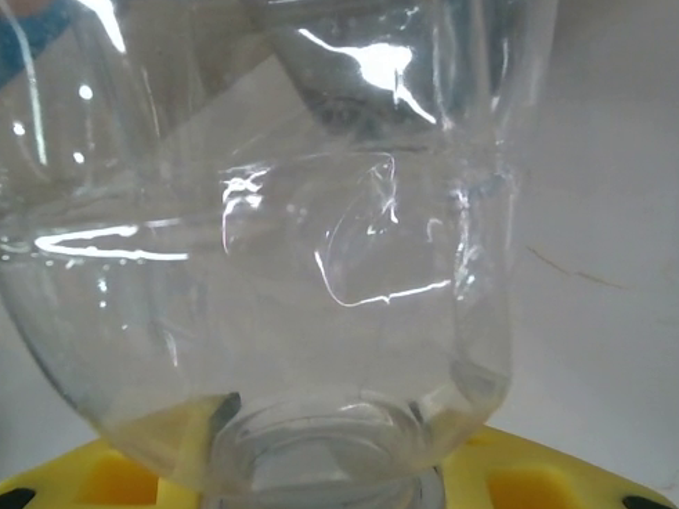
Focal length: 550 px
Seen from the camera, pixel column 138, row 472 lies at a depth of 73 mm.
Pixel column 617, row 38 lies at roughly 439 mm from the camera.
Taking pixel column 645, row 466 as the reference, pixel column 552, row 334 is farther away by 54 mm.
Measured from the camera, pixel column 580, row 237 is 347 mm away.
